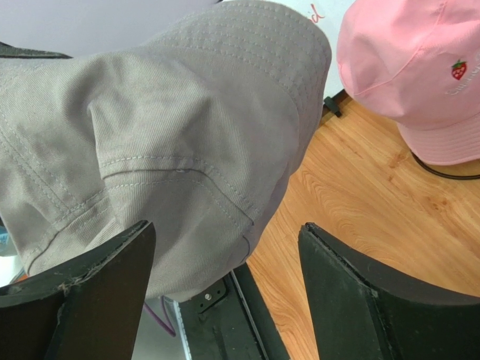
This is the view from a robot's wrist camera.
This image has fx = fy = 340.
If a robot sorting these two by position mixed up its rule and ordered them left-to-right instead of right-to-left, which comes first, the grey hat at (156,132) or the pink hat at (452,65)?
the grey hat
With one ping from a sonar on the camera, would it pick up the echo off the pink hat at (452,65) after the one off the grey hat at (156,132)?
yes
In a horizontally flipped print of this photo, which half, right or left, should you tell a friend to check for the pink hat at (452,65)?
left
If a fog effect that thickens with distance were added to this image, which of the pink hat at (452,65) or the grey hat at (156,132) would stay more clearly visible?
the grey hat
